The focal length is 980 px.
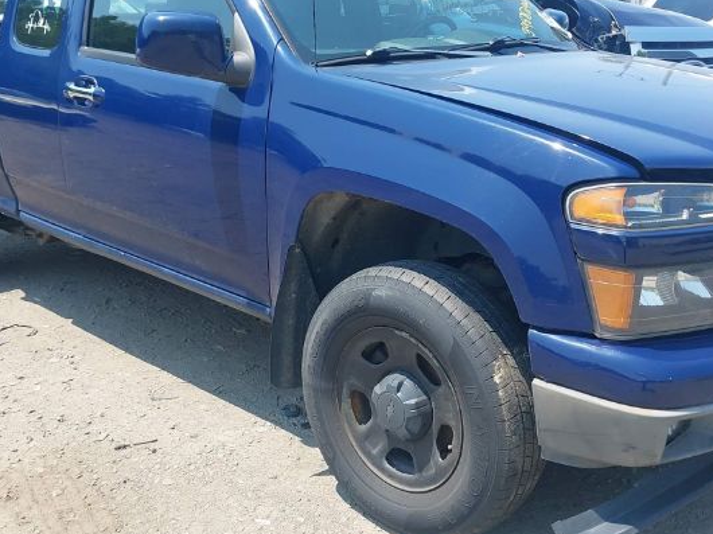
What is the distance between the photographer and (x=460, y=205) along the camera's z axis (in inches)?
107

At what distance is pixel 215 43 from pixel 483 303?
1289 mm

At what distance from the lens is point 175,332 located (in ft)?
16.0

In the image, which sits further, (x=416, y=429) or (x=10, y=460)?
(x=10, y=460)

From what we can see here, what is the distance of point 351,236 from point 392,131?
20.7 inches

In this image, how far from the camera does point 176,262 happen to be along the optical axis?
392 centimetres

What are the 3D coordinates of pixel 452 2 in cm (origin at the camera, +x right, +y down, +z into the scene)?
(39, -108, 398)

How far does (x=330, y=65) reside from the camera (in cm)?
331

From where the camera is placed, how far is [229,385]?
4.29 m

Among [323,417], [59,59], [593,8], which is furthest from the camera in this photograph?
[593,8]

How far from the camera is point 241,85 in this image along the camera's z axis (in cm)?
339

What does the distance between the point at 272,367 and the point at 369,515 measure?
625 mm

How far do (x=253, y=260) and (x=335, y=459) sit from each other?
2.53 ft

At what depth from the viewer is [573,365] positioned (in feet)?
8.38

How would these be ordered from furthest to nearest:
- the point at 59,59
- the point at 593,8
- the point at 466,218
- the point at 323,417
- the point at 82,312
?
the point at 593,8 → the point at 82,312 → the point at 59,59 → the point at 323,417 → the point at 466,218

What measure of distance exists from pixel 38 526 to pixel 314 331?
1101 millimetres

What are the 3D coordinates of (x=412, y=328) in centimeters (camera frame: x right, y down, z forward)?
(16, 18, 289)

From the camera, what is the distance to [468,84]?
305 cm

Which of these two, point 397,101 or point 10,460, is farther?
point 10,460

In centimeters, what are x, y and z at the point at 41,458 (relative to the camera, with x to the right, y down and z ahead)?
(-117, 71, 366)

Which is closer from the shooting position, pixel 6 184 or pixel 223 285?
pixel 223 285

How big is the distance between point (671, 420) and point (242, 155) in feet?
5.55

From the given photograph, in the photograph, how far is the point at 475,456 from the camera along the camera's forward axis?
2.80 m
